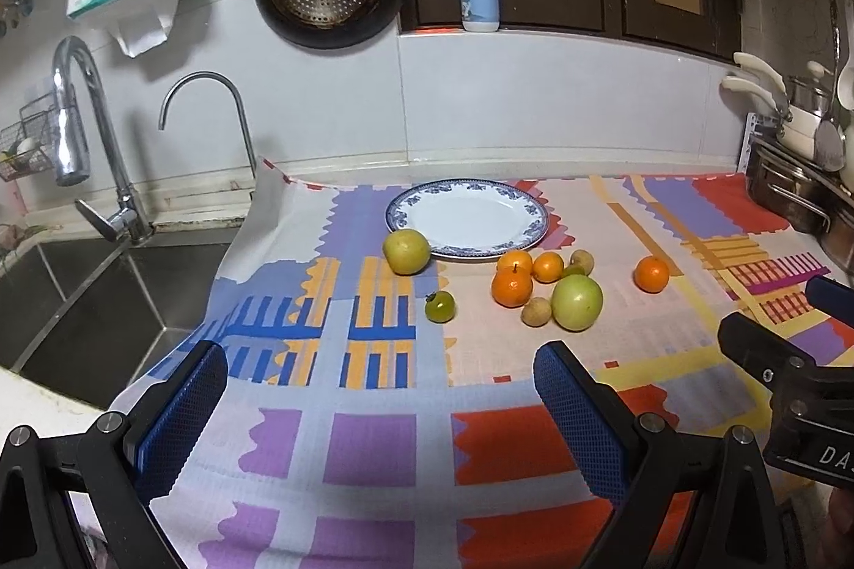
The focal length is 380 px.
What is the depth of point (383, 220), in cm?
51.9
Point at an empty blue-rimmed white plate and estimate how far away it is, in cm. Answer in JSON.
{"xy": [532, 230], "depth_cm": 44.2}
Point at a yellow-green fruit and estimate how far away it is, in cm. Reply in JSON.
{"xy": [408, 251], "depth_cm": 38.6}
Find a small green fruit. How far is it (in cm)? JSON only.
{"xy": [438, 306], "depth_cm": 33.1}
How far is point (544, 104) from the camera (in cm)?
52.9
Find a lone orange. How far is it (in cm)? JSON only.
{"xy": [652, 274], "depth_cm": 31.6}
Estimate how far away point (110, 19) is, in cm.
40.6
